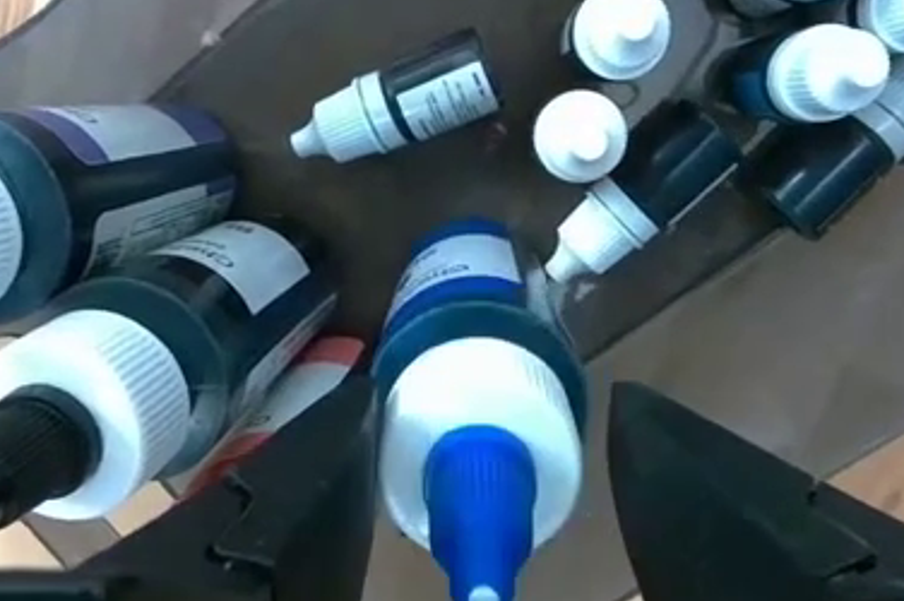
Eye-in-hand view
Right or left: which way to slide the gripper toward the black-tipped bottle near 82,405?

left

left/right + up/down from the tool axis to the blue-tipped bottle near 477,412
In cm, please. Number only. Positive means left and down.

(0.5, -0.8)

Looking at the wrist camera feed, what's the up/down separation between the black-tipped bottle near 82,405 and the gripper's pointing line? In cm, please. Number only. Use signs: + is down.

-0.5

